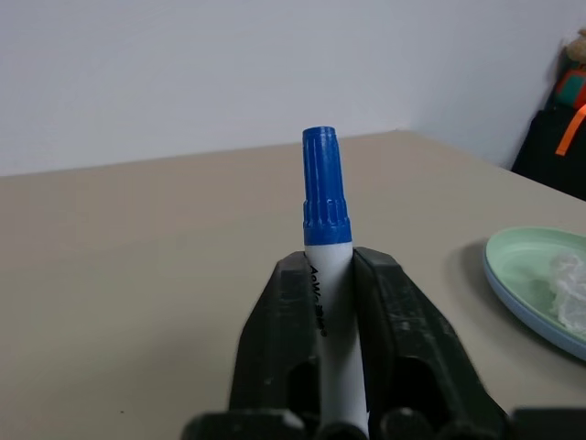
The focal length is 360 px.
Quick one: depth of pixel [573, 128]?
Roughly 91.6 cm.

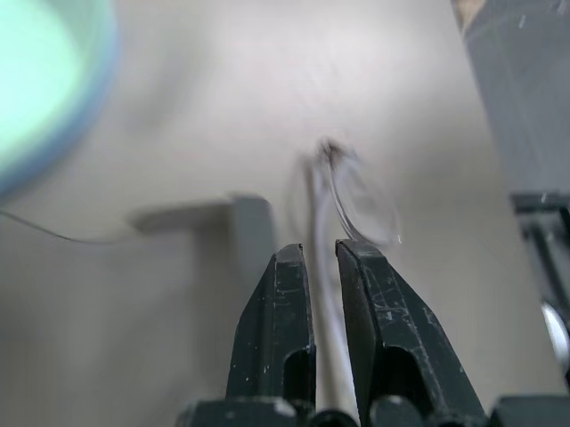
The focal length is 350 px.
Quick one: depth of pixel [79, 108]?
Roughly 15.6 cm.

